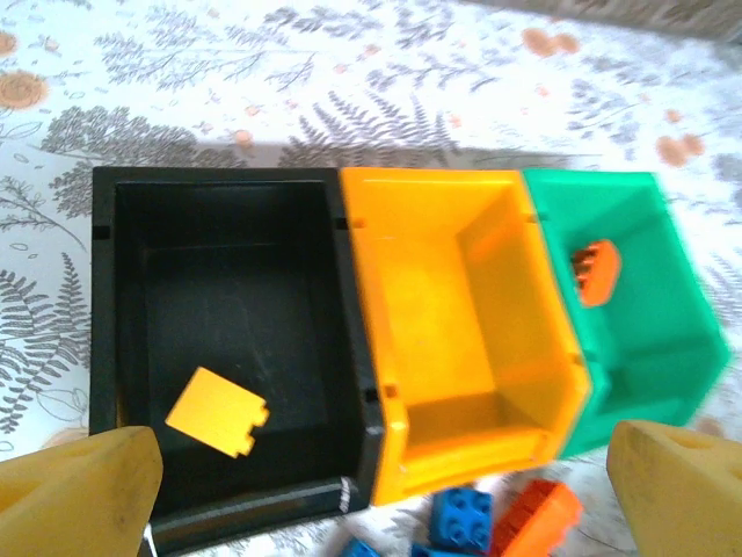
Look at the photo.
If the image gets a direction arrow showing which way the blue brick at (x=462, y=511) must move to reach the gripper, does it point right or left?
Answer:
Left.
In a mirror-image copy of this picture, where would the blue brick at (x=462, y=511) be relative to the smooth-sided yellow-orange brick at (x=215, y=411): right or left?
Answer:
Left.
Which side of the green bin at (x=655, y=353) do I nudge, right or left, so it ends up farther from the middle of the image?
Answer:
Left.
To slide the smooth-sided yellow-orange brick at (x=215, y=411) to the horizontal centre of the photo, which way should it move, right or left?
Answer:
Right.
